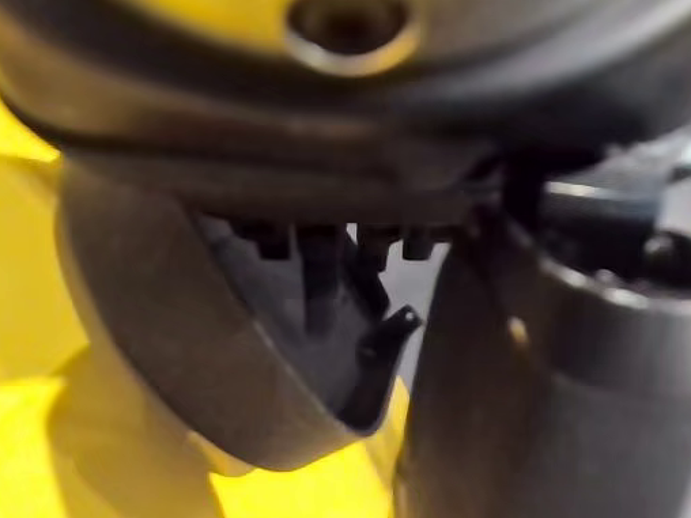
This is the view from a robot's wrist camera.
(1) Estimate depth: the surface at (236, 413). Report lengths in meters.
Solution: About 0.11 m
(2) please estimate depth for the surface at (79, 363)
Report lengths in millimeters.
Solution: About 110 mm
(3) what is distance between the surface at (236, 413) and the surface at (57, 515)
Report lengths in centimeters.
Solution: About 4 cm
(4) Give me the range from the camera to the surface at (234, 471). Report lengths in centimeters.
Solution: About 14 cm
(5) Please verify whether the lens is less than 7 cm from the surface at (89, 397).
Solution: No
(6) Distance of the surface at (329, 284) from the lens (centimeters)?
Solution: About 12 cm
